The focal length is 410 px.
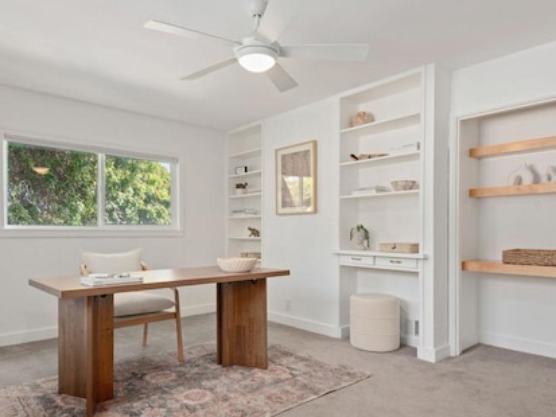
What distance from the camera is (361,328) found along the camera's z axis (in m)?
3.71

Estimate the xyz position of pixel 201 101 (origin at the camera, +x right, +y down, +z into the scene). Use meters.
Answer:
(-0.82, -1.13, 4.43)

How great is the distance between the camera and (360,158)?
4.16 m

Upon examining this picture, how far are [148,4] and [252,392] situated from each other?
2536mm

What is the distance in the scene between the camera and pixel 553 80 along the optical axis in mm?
3157

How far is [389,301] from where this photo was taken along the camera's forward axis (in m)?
3.68

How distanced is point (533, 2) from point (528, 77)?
783mm

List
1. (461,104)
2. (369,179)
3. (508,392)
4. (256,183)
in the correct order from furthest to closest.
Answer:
(256,183) → (369,179) → (461,104) → (508,392)

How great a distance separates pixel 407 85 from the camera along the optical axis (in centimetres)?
394

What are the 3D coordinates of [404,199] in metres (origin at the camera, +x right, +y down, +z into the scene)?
(1.23, -0.08, 4.10)

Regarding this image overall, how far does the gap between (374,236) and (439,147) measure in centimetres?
114

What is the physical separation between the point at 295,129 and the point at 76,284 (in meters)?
3.15

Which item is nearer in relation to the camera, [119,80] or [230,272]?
[230,272]

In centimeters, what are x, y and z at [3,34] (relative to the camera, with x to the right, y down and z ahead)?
(-193, -122, 288)

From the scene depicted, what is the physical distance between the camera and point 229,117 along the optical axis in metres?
5.07

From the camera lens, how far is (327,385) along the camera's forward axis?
2.80 m

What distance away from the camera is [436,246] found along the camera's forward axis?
3.52m

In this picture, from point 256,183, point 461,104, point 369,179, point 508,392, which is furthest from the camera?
point 256,183

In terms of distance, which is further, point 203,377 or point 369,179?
point 369,179

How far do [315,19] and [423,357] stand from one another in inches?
108

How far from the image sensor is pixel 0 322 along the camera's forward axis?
370cm

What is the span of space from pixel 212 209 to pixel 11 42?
2.99 m

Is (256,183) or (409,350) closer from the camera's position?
(409,350)
